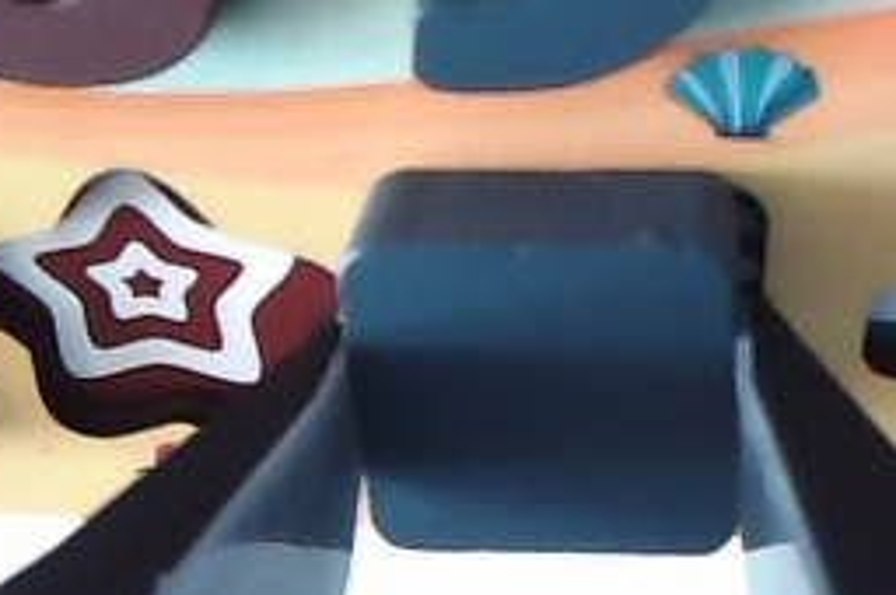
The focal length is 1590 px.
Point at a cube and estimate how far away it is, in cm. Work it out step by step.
Location: (551, 358)
Opposite edges: (551, 173), (551, 551)
Apparent size = 551 - 173 = 378 px
Real size ~ 3.2 cm
Depth = focal length * real size / apparent size = 1590 * 3.2 / 378 = 13.5 cm
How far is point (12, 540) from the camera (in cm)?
17.0
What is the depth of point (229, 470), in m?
0.105
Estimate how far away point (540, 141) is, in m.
0.133
